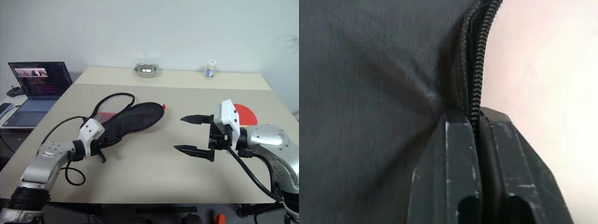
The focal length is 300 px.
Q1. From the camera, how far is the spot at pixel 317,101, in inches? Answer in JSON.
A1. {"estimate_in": 4.3}

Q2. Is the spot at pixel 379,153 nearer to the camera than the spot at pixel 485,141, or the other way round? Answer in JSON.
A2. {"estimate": "spot at pixel 485,141"}

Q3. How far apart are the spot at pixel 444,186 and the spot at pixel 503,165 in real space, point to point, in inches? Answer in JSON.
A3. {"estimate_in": 0.6}

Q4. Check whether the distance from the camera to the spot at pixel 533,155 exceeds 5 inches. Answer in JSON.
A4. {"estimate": false}

